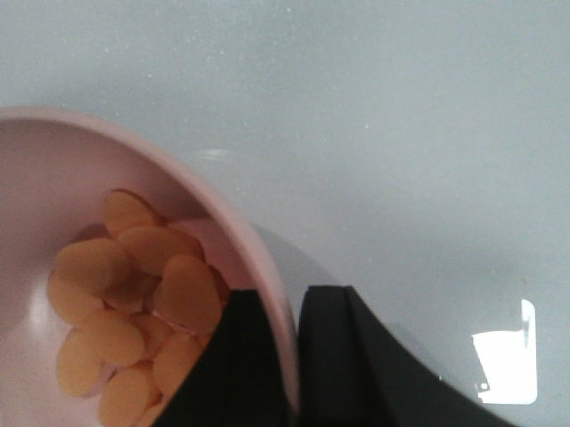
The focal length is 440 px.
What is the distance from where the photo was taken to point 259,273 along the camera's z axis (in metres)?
0.136

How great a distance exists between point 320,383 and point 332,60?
0.111 metres

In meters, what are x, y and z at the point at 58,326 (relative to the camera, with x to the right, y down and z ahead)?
(-0.079, 0.043, 0.156)

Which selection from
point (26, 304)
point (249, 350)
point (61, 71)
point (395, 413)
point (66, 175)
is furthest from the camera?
point (61, 71)

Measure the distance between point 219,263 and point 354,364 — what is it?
0.069m

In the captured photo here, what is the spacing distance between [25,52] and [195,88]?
7.3 cm

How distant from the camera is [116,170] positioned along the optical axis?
0.134 meters

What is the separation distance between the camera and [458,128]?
0.146 m

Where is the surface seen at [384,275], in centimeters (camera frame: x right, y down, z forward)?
(3.5, 2.5, 15.2)

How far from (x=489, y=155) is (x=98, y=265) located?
133mm

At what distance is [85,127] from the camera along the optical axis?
11.7 centimetres

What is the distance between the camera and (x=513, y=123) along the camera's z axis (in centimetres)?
14.3

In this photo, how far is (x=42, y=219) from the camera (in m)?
0.142

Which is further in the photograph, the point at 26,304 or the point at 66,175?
the point at 26,304

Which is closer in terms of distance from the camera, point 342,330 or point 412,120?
point 342,330

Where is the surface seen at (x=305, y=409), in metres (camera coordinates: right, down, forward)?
(0.004, 0.038, 0.080)

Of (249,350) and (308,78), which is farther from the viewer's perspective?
(308,78)

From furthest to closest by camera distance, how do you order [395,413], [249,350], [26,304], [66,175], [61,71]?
[61,71] → [26,304] → [66,175] → [249,350] → [395,413]

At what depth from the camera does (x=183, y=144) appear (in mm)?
166

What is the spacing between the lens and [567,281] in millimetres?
141

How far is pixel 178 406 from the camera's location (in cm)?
7.0

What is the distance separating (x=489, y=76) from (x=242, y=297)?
0.352 ft

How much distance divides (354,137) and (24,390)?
0.143 m
